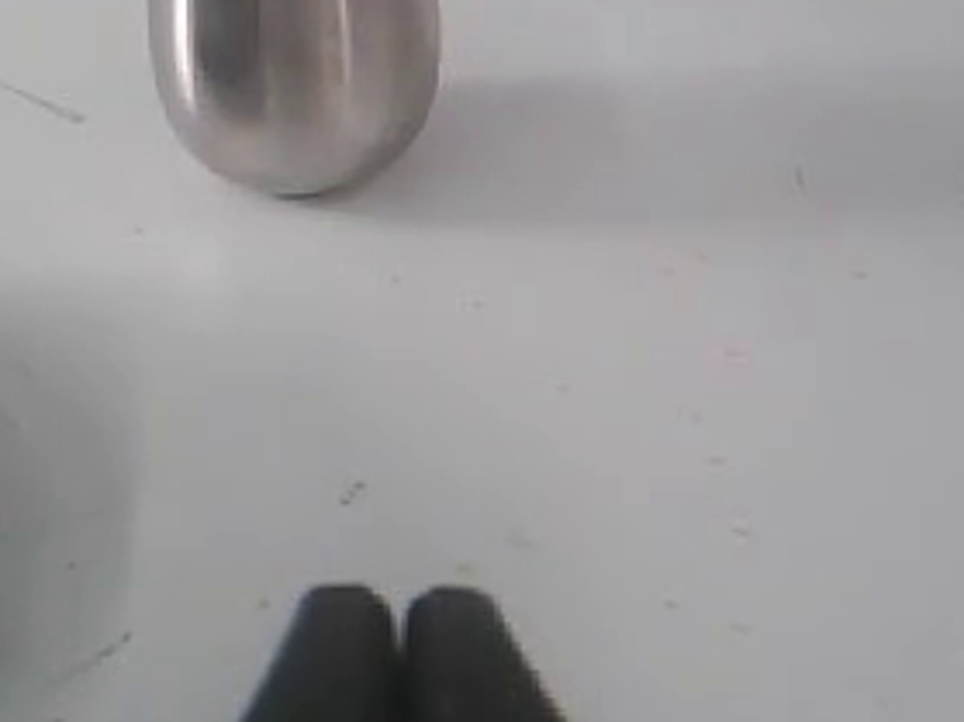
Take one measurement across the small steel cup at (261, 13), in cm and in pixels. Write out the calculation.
Physical size ≈ 7.1 cm
Opposite edges: (150, 13), (437, 13)
Apparent size = 437 − 150 = 287 px
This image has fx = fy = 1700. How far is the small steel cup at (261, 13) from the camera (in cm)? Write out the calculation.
Depth = focal length × physical size ÷ apparent size = 1700 × 7.1 ÷ 287 = 42.1 cm
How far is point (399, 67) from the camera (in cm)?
42.1
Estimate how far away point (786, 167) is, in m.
0.446
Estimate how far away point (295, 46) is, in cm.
40.2
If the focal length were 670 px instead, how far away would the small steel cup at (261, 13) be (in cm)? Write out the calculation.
Depth = focal length × physical size ÷ apparent size = 670 × 7.1 ÷ 287 = 16.6 cm
